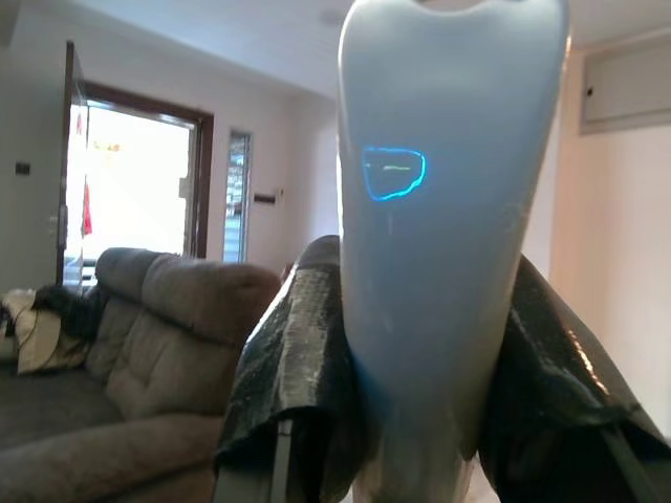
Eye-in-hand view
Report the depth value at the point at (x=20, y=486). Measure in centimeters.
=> ~79.4 centimeters
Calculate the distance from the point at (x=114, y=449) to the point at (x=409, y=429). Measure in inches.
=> ~41.3 inches
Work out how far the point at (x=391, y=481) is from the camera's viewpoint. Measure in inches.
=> ~2.6 inches
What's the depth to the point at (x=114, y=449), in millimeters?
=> ~900 millimeters
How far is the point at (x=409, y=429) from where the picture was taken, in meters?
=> ~0.061 meters
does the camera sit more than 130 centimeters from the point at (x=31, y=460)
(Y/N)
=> N
